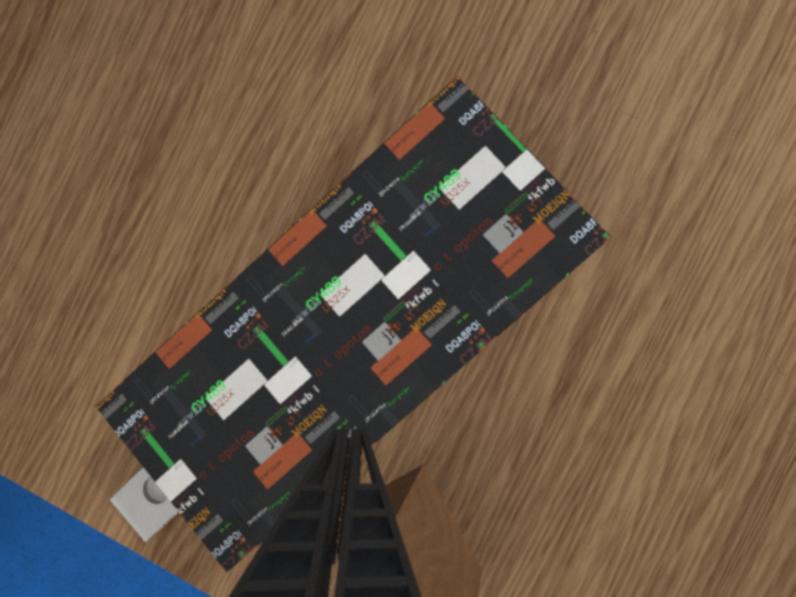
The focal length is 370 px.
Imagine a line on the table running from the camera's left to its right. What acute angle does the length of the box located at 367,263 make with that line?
42°

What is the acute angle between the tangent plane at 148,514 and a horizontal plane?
0°

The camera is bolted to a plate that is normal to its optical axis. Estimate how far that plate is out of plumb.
86°

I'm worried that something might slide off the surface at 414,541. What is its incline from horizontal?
71°

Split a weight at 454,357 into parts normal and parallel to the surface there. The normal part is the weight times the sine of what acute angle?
90°

